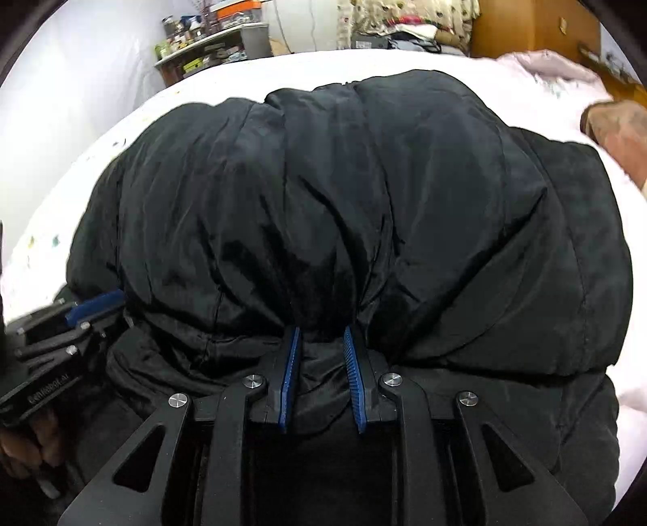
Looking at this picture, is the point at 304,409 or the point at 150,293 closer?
the point at 304,409

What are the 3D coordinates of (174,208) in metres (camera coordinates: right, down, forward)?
(-0.076, -0.033, 0.112)

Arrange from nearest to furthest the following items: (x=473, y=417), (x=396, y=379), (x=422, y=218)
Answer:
(x=473, y=417) < (x=396, y=379) < (x=422, y=218)

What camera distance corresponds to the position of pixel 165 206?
112 mm

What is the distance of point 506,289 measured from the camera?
0.310 ft

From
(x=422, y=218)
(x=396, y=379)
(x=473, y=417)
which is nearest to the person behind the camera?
(x=473, y=417)

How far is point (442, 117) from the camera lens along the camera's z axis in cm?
10.5

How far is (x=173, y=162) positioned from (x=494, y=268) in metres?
0.178

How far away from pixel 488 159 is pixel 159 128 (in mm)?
207

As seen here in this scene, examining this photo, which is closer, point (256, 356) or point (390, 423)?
point (390, 423)

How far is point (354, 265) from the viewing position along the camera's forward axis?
0.350 ft

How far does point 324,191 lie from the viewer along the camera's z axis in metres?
0.105

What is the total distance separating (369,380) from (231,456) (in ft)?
0.173

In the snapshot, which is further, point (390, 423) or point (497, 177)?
point (497, 177)

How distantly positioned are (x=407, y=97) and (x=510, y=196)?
81 mm

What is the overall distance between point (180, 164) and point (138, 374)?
0.118 metres

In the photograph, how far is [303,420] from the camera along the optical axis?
8.3 cm

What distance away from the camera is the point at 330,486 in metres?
0.069

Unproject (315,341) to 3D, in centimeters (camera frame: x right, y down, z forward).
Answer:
(-0.3, 3.3, 11.4)

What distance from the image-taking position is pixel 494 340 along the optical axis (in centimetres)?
9.3

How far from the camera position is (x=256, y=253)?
0.346 ft

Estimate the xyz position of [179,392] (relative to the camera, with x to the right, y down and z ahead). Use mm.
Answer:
(-71, 60, 100)

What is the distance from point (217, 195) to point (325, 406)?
10.4cm
